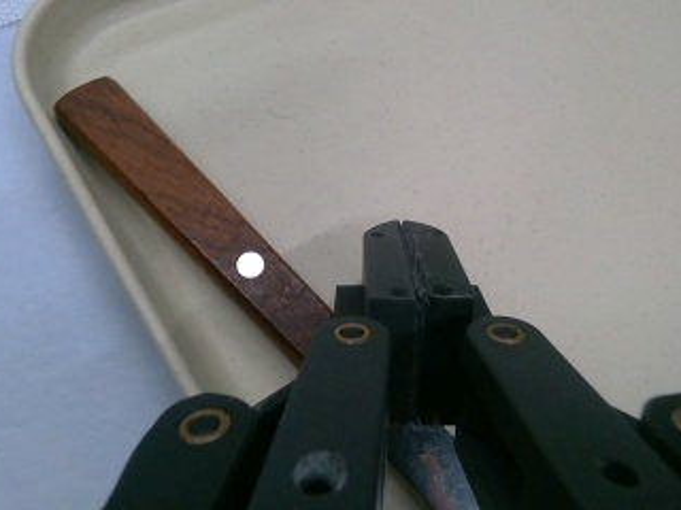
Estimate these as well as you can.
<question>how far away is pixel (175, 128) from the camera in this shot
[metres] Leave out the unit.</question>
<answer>0.123</answer>
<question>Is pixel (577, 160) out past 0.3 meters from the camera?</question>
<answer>No.</answer>
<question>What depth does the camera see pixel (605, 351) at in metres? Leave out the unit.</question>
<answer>0.116</answer>
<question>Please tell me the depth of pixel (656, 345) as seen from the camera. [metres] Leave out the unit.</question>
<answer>0.119</answer>
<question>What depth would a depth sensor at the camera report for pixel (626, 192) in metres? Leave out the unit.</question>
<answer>0.135</answer>
